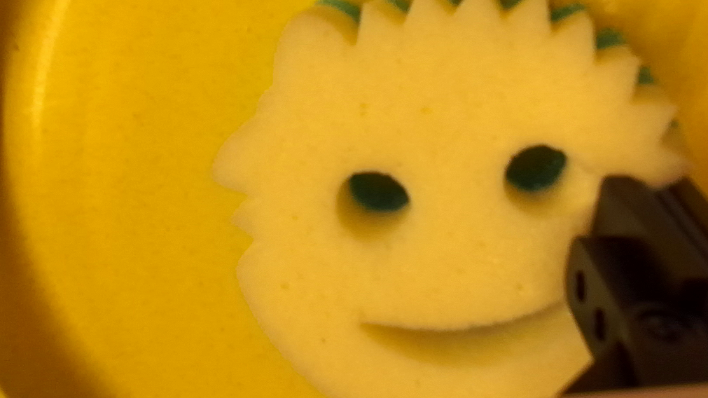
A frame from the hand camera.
Question: What's the z-distance of point [519, 251] from the camera? (Unit: centimeters)
Answer: 15.7

Question: How far are the yellow plate near [97, 219] and the sponge near [449, 249] from each other? (Unit: centimeters)
Answer: 10.2

Question: How far does the sponge near [449, 249] lie from the point of view of this shot? (Unit: centimeters)
Answer: 15.9

Question: How far off is the yellow plate near [97, 219] from whoever took this picture? (Unit: centimeters)
Answer: 20.4

Question: As seen in the photo, which lies farther from the camera: point [570, 311] or point [166, 31]?
Answer: point [166, 31]

Question: What distance is point [481, 83] from the camera at? (Unit: centimeters)
Answer: 14.9

Question: What's nearer the camera in this picture, point [377, 379] or point [36, 279]?
Answer: point [377, 379]

Question: Please tell me the depth of point [137, 68] as seen from the camera. (Unit: centimeters)
Answer: 18.8

